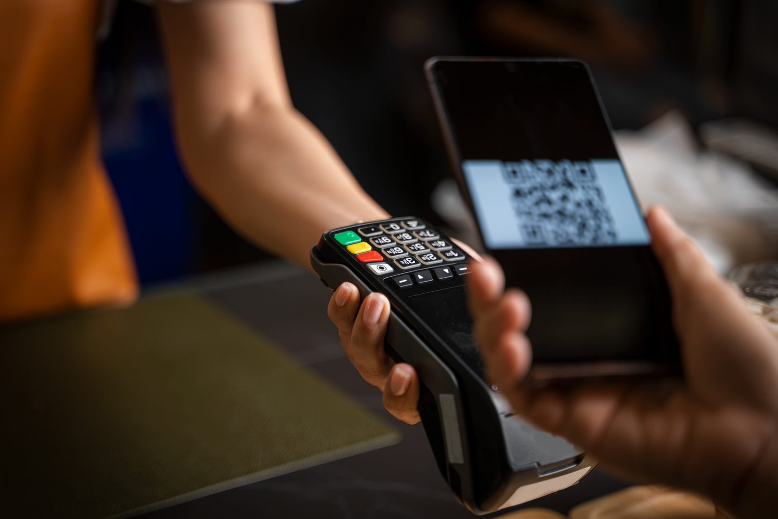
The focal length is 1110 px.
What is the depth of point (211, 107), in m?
0.865
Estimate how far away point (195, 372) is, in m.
0.839
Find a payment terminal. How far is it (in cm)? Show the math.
Location: (448, 362)
Edges: (364, 224), (530, 499)
Size in the image = sqrt((530 - 364)^2 + (499 - 224)^2) = 321 px
Actual size: about 15.2 cm
Depth = focal length * actual size / size in the image = 1110 * 15.2 / 321 = 52.6 cm
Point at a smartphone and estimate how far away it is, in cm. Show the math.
Location: (556, 211)
Edges: (486, 60), (631, 373)
Size in the image = sqrt((631 - 486)^2 + (373 - 60)^2) = 345 px
Actual size: about 15.4 cm
Depth = focal length * actual size / size in the image = 1110 * 15.4 / 345 = 49.5 cm
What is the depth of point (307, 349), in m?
0.898
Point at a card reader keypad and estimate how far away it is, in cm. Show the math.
Location: (404, 254)
Edges: (331, 235), (468, 271)
Size in the image = sqrt((468 - 331)^2 + (271 - 235)^2) = 142 px
Actual size: about 7.7 cm
Depth = focal length * actual size / size in the image = 1110 * 7.7 / 142 = 60.2 cm
